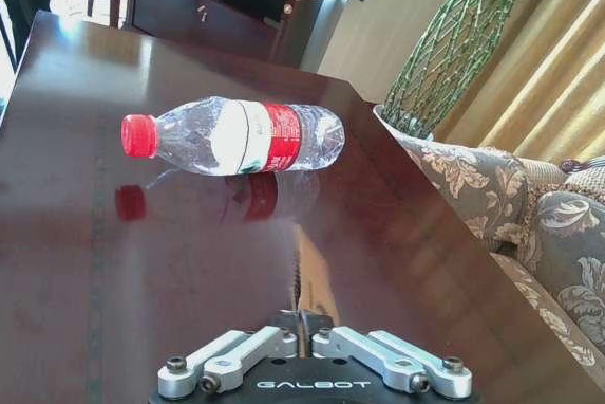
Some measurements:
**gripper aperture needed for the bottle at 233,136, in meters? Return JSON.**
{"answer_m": 0.062}

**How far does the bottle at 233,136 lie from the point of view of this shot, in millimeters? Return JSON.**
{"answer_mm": 335}

